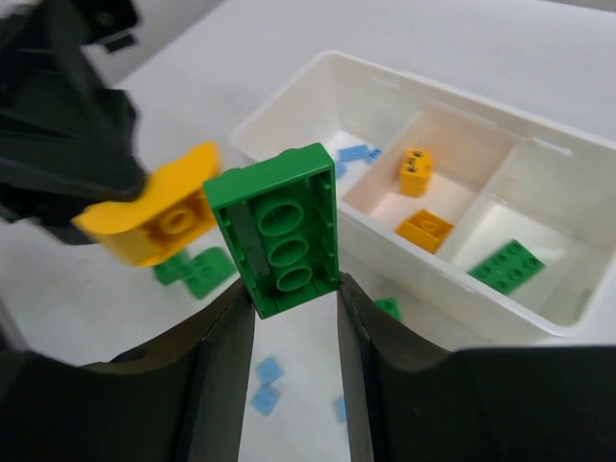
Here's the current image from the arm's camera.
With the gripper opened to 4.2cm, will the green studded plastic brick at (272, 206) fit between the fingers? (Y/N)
Y
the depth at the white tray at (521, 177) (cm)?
Close to 31.0cm.
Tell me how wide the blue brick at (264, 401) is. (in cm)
About 1.8cm, judging by the image.
